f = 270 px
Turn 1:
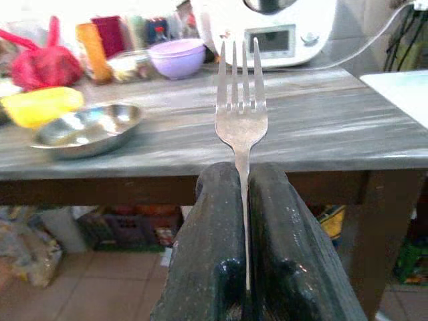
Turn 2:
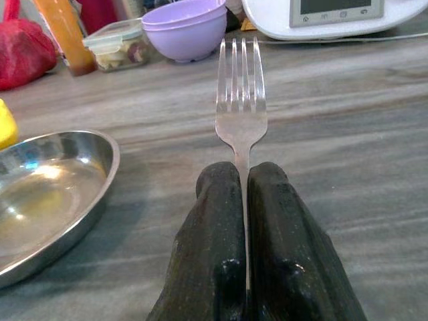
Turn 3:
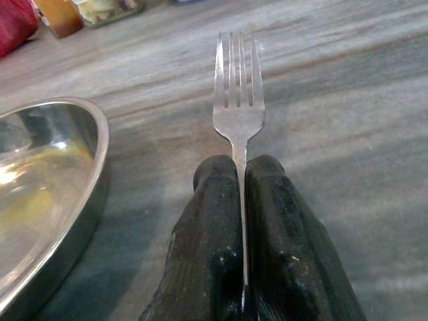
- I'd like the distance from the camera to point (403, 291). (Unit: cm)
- approx. 7.5cm
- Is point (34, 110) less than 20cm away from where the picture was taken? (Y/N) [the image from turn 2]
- N
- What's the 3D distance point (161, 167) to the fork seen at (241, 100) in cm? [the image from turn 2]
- approx. 11.8cm
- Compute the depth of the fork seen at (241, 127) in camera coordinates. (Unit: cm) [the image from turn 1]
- approx. 12.2cm
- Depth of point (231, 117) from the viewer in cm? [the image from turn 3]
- approx. 13.6cm
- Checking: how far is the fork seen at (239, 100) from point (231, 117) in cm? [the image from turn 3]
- approx. 1.3cm
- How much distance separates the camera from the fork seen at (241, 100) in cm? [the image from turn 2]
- approx. 13.3cm
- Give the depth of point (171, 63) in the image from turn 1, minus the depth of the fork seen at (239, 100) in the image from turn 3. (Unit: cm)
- 51.5cm
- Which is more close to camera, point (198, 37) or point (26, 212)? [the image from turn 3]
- point (26, 212)
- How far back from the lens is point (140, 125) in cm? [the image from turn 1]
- approx. 44.7cm
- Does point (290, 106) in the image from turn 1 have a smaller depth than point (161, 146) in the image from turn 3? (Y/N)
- N
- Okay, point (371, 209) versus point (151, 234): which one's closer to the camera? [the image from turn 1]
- point (371, 209)
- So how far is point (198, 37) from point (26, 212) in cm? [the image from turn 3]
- approx. 20.2cm
